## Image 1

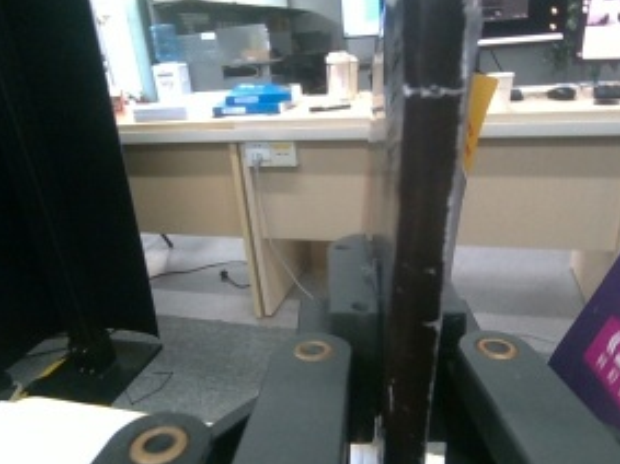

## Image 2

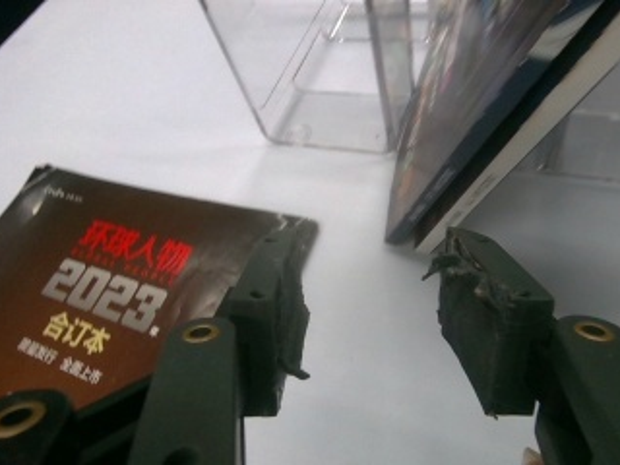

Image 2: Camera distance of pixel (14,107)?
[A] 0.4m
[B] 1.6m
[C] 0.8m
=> [A]
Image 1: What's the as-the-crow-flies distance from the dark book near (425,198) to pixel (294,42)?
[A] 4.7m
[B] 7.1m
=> [A]
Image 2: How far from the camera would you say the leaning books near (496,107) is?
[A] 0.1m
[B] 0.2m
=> [A]
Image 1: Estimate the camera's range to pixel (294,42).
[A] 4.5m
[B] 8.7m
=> [A]
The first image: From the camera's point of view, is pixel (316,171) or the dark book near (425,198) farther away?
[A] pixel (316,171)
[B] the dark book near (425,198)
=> [A]
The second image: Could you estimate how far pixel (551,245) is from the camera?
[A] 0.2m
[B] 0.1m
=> [A]
